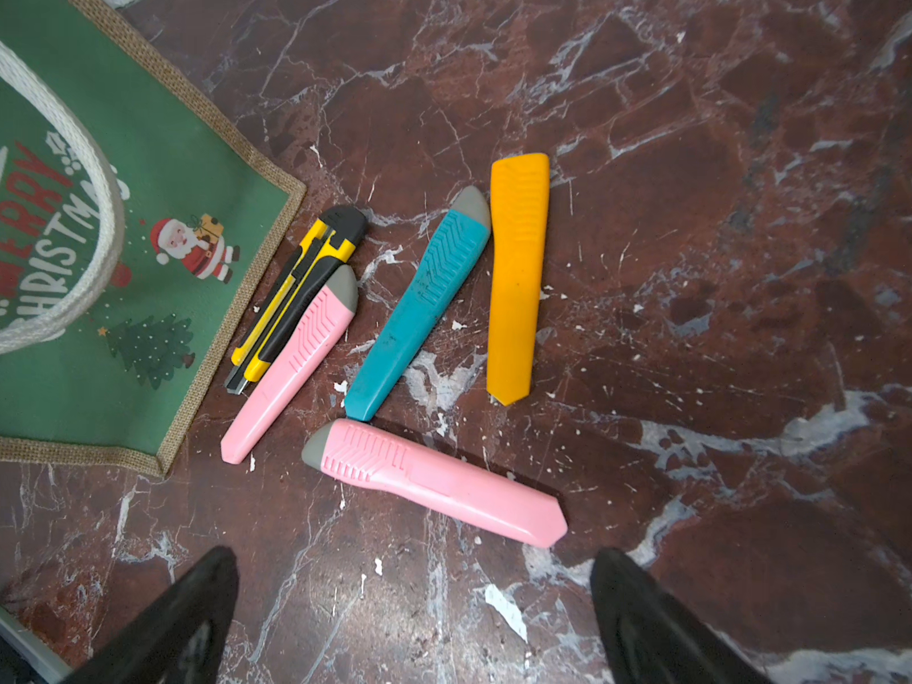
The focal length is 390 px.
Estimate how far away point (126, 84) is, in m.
0.23
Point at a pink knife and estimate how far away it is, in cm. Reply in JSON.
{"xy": [353, 452], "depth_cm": 23.4}
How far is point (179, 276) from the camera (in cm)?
29.4
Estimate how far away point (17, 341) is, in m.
0.19
